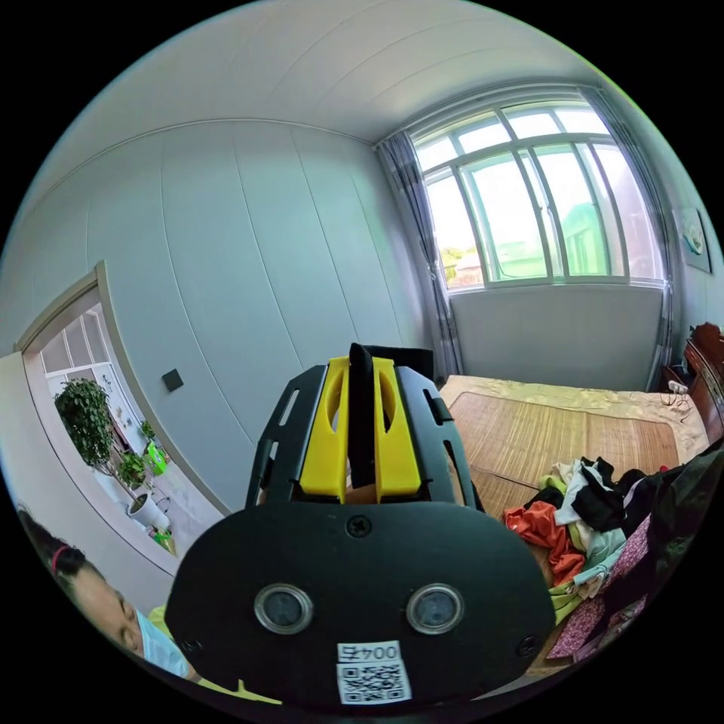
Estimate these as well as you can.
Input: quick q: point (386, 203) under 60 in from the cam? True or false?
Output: False
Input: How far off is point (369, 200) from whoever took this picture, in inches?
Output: 98.4 in
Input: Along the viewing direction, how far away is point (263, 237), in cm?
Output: 172.2 cm
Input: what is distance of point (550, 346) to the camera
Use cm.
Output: 216.7 cm
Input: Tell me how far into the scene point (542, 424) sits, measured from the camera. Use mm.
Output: 1335 mm
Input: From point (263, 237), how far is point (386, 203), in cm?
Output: 210.4 cm
